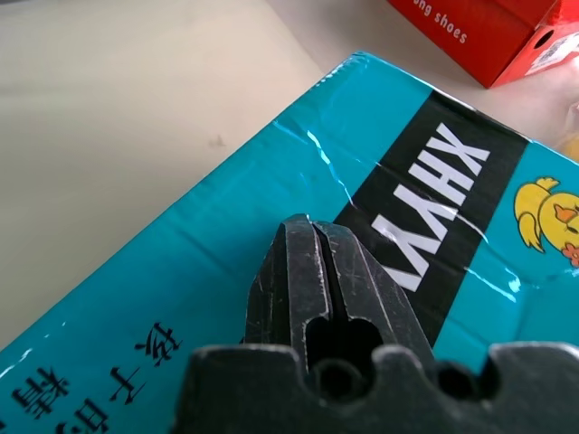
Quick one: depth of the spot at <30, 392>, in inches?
3.3 in from the camera.

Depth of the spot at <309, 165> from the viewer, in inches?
It's 5.0 in away.

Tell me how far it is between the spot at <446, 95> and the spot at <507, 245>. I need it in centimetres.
roughly 7.2 cm

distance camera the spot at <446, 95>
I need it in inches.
6.1 in from the camera.

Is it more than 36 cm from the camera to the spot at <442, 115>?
No

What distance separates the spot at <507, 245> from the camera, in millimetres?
121 mm, roughly.

